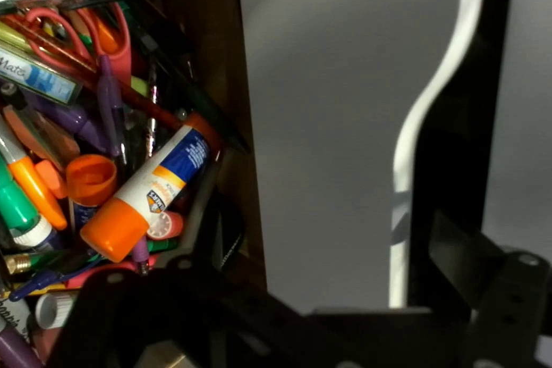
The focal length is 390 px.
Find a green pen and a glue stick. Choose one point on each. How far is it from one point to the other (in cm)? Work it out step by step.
Green pen: pixel (17, 209), depth ≈ 21.8 cm
Glue stick: pixel (111, 233), depth ≈ 20.7 cm
Gap in the image plane ≈ 5.8 cm
Depth gap = 21.8 − 20.7 = 1.1 cm
Straight-line distance = √(gap in the image plane² + depth gap²) = √(5.8² + 1.1²) = 5.9 cm
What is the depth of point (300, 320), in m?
0.084
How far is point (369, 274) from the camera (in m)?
0.181
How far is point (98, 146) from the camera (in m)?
0.232
